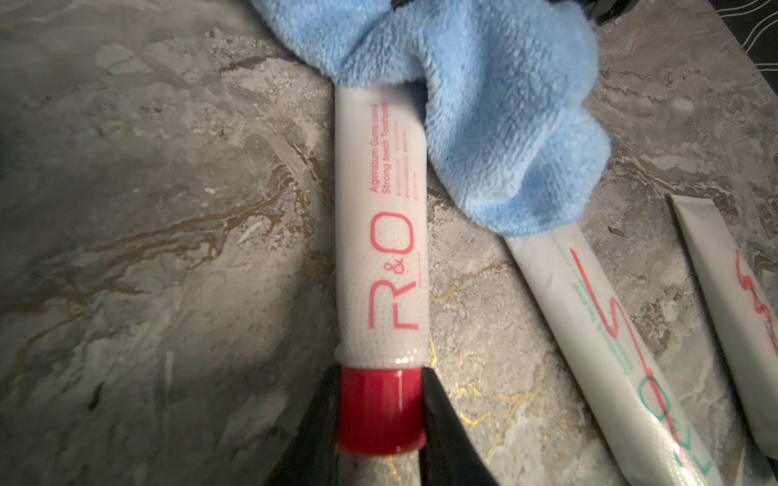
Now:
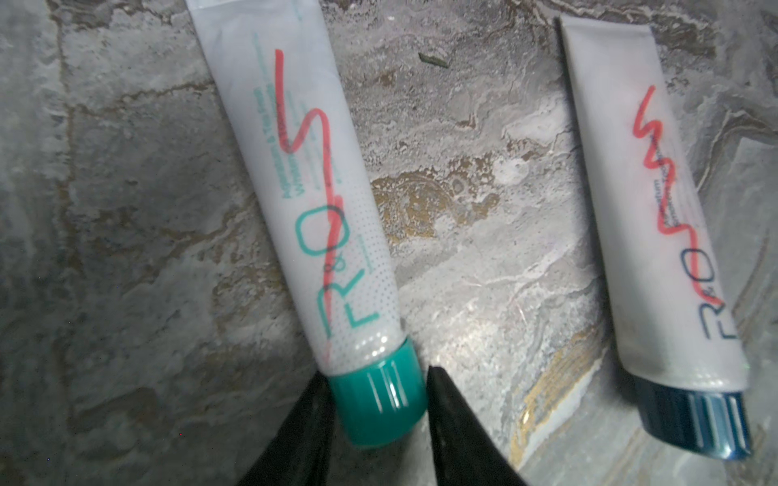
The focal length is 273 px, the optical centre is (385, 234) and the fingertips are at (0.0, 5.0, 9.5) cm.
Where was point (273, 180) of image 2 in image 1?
[614, 361]
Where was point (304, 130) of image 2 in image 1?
[614, 317]
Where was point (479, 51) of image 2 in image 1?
[636, 221]
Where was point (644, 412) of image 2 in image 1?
out of view
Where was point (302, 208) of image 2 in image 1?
[637, 381]
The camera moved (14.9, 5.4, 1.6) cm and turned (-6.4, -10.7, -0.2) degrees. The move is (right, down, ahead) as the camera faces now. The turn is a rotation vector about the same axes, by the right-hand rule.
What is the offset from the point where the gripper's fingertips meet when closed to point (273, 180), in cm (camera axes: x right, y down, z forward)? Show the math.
Match in image 1: (614, 361)
Lens distortion: small
With the camera's turn undone = (614, 361) rotated by (6.4, 10.7, 0.2) degrees = (702, 348)
Parallax in x = 702 − 273 = 429 px
Pixels from centre = 702 − 385 = 317 px
Depth = (focal length × move right − pixels from centre × move ahead) ÷ parallax = (273 × 14.9 − 317 × 1.6) ÷ 429 = (4067.7 − 507.2) ÷ 429 = 3560.5 ÷ 429 = 8.3 cm
Right of the camera = (x − centre x) × depth ÷ focal length = (273 − 385) × 8.3 ÷ 273 = -3.4 cm
Down from the camera = (y − centre y) × depth ÷ focal length = (180 − 234) × 8.3 ÷ 273 = -1.6 cm
From the fingertips = (right, down, depth) − fingertips = (-3.4, -1.6, 8.3) − (0.0, 5.0, 9.5) = (-3.4, -6.6, -1.2) cm
Between the fingers? no
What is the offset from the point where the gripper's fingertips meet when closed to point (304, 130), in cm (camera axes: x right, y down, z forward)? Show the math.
Match in image 1: (614, 317)
Lens distortion: small
With the camera's turn undone = (614, 317) rotated by (6.4, 10.7, 0.2) degrees = (708, 299)
Parallax in x = 708 − 304 = 404 px
Pixels from centre = 708 − 385 = 323 px
Depth = (focal length × move right − pixels from centre × move ahead) ÷ parallax = (273 × 14.9 − 323 × 1.6) ÷ 404 = (4067.7 − 516.8) ÷ 404 = 3550.9 ÷ 404 = 8.8 cm
Right of the camera = (x − centre x) × depth ÷ focal length = (304 − 385) × 8.8 ÷ 273 = -2.6 cm
Down from the camera = (y − centre y) × depth ÷ focal length = (130 − 234) × 8.8 ÷ 273 = -3.4 cm
From the fingertips = (right, down, depth) − fingertips = (-2.6, -3.4, 8.8) − (0.0, 5.0, 9.5) = (-2.6, -8.4, -0.7) cm
Between the fingers? no
